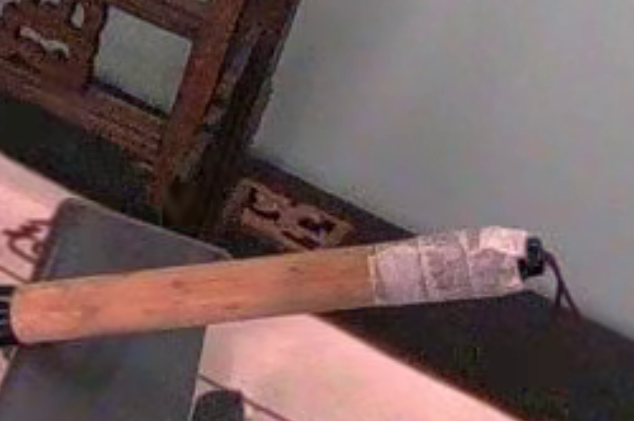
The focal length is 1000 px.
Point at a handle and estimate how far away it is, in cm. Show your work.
Location: (483, 262)
Opposite edges: (12, 310), (529, 258)
Size in pixels = √((529 − 12)² + (310 − 258)²) = 520 px
Physical size ≈ 11.2 cm
Depth = focal length × physical size ÷ size in pixels = 1000 × 11.2 ÷ 520 = 21.5 cm
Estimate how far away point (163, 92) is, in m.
0.462
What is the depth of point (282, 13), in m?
0.310
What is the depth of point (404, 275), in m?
0.209
